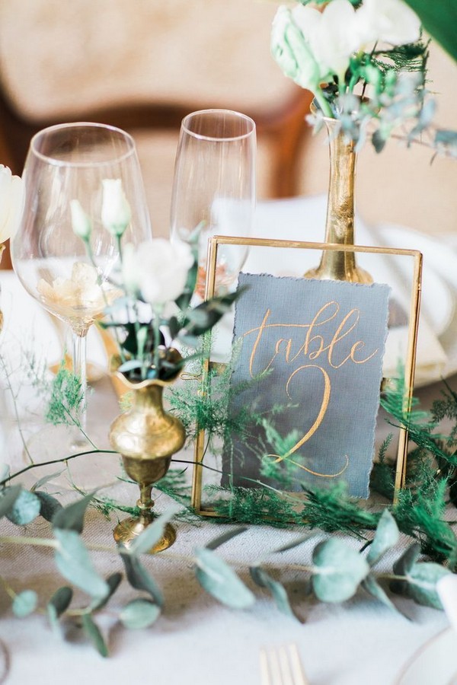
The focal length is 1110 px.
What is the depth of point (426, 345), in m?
0.80
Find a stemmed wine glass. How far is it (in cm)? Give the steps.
Pixel: (57, 239)
Edges: (66, 447), (82, 122)
Size in the image = √((82 − 66)² + (447 − 122)²) = 325 px
Actual size ≈ 20.8 cm
Distance = focal length × actual size / size in the image = 1110 × 20.8 / 325 = 71.0 cm
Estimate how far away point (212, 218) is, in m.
0.78
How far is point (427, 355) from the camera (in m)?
0.80
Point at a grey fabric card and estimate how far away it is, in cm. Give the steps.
Pixel: (311, 377)
Edges: (309, 279), (311, 483)
Size in the image = √((311 − 309)² + (483 − 279)²) = 204 px
Actual size ≈ 12.5 cm
Distance = focal length × actual size / size in the image = 1110 × 12.5 / 204 = 68.0 cm
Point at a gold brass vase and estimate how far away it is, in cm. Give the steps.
Pixel: (147, 450)
Edges: (150, 552), (170, 349)
Size in the image = √((170 − 150)² + (552 − 349)²) = 204 px
Actual size ≈ 11.4 cm
Distance = focal length × actual size / size in the image = 1110 × 11.4 / 204 = 62.0 cm
